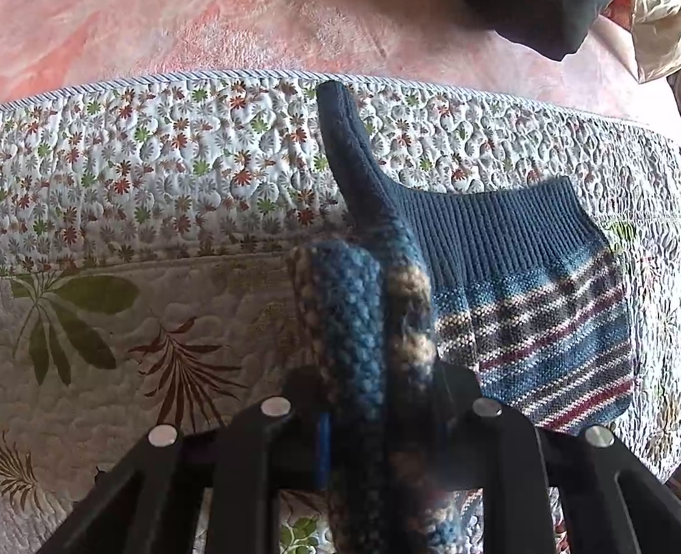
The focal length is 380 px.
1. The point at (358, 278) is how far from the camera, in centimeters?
Roughly 9.3 centimeters.
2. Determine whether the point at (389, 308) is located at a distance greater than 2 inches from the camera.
Yes.
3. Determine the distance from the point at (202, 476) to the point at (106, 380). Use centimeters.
Roughly 24.3 centimeters.
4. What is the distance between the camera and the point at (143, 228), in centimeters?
Roughly 26.0 centimeters.
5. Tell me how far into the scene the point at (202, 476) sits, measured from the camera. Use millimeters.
Roughly 73 millimeters.
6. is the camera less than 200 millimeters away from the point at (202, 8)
No.
